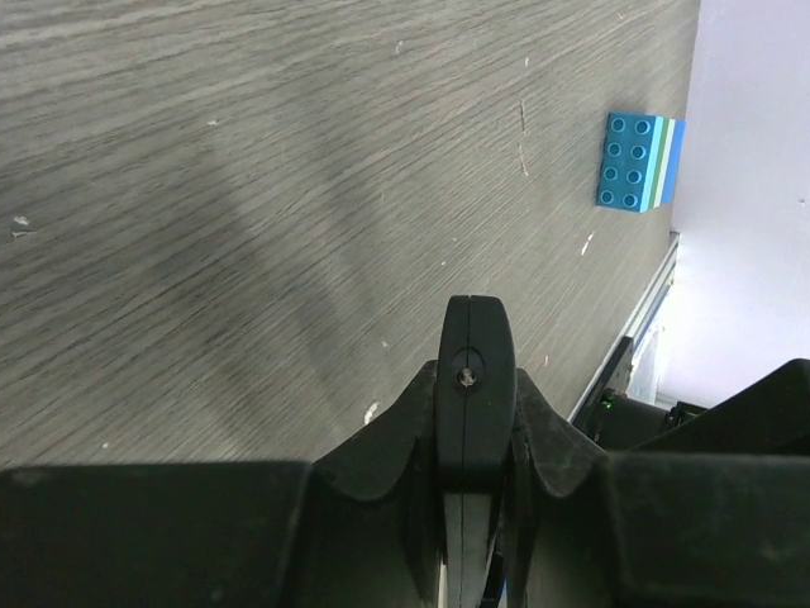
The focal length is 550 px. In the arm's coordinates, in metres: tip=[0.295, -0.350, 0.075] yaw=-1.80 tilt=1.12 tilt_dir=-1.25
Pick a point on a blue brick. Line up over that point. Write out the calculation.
Blue brick: at (644, 138)
Where the gripper would land: (317, 330)
Offset right in the image ≈ 0.267 m
Offset up in the image ≈ 0.040 m
Image right, in the arm's axes = (cos(yaw), sin(yaw)) = (cos(-1.80), sin(-1.80)) = (-0.227, -0.974)
Image up, in the arm's axes = (-sin(yaw), cos(yaw)) = (0.974, -0.227)
Move = offset right × image right + offset up × image up = 0.267 × (-0.227, -0.974) + 0.040 × (0.974, -0.227) = (-0.022, -0.269) m
Goal = tip + move = (0.295, -0.350) + (-0.022, -0.269) = (0.273, -0.619) m
Distance to move = √((-0.022)² + (-0.269)²) = 0.270 m
Lined up before moving (within 0.02 m)? 0.270 ≥ 0.02, so no
